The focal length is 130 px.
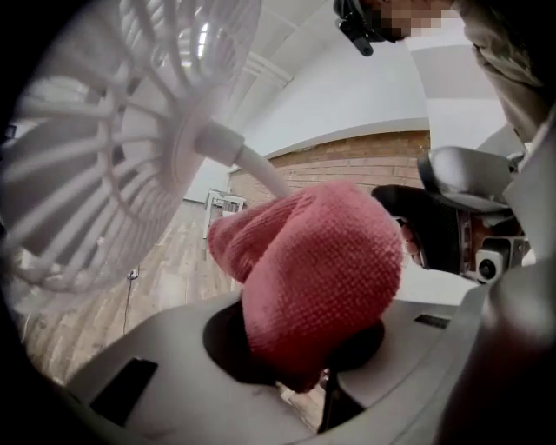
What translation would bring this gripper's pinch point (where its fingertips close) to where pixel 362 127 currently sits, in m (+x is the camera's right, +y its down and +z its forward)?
(0.394, -0.555, 0.476)

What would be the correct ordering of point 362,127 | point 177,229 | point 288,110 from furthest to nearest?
1. point 177,229
2. point 288,110
3. point 362,127

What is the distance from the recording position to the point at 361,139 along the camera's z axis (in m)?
0.703

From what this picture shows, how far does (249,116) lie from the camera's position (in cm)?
292.0

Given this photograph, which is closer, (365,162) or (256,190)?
(365,162)

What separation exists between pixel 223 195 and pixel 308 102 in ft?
5.713

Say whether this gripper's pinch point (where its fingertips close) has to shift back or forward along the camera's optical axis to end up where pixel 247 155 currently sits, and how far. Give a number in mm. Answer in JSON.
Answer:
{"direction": "back", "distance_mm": 45}

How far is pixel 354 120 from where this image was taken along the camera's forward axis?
0.614 m

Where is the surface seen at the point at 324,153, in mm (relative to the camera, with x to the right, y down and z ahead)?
(270, -507, 953)

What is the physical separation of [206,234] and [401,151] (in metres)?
2.402

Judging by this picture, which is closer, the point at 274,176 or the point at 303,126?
the point at 274,176

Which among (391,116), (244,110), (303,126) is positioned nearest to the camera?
(391,116)

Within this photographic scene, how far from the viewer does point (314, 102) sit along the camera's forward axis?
930 millimetres

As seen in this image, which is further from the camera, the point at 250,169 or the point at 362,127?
the point at 362,127

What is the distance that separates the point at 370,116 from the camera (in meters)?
0.530

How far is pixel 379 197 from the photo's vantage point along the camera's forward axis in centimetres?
9.1

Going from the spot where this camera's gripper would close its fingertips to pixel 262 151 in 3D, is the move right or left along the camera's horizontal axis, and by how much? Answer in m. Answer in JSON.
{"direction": "left", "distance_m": 0.389}

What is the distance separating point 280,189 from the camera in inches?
3.15

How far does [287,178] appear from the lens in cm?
131.4

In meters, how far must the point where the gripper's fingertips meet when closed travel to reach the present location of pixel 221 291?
1.263

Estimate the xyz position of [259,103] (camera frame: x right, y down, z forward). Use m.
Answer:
(-0.697, -2.591, 2.381)

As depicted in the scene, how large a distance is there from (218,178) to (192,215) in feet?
6.424

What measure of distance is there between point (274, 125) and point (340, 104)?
3.584 feet

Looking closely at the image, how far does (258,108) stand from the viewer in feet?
8.358

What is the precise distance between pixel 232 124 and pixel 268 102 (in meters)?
2.226

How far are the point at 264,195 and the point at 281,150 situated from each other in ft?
2.052

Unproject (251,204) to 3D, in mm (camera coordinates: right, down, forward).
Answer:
(-617, -212, 2050)
